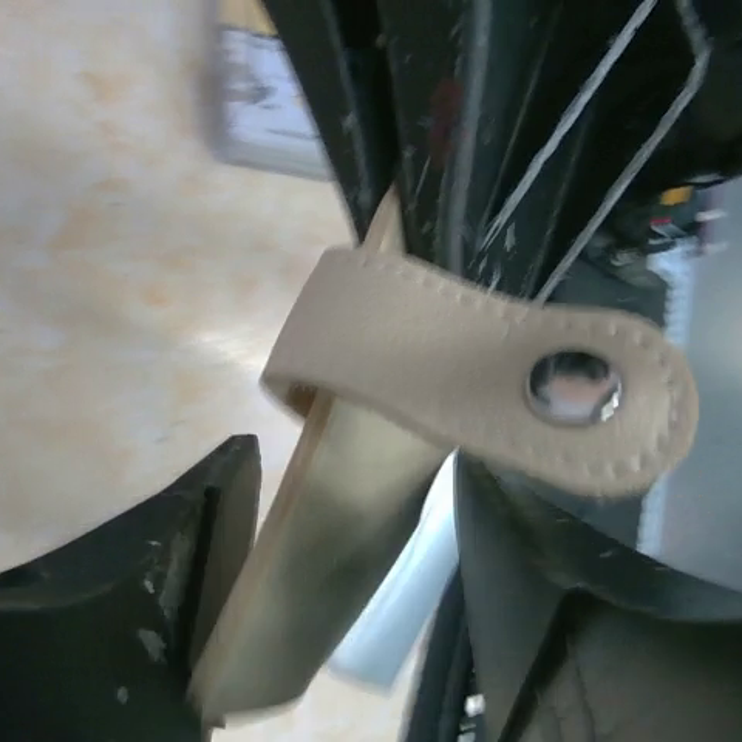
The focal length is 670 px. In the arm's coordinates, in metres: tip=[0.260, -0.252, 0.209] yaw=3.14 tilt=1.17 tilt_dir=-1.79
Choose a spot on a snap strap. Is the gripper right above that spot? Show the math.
Snap strap: pixel (456, 356)
Spot straight below the gripper: (167, 502)
Error right in the image ≈ -0.023 m, after correcting for the viewing angle (in raw pixels, the point is right of the landing spot)
Error up in the image ≈ 0.002 m
Image right, in the arm's axes = (cos(yaw), sin(yaw)) = (cos(3.14), sin(3.14)) = (-1.000, 0.002)
Image up, in the arm's axes = (-sin(yaw), cos(yaw)) = (-0.002, -1.000)
Move = error right · image right + error up · image up = -0.023 · (-1.000, 0.002) + 0.002 · (-0.002, -1.000) = (0.023, -0.002) m
New position = tip + move = (0.260, -0.252) + (0.023, -0.002) = (0.283, -0.254) m
Length of the move = √(0.023² + (-0.002)²) = 0.023 m
Lined up (within 0.02 m)? 0.023 ≥ 0.02, so no
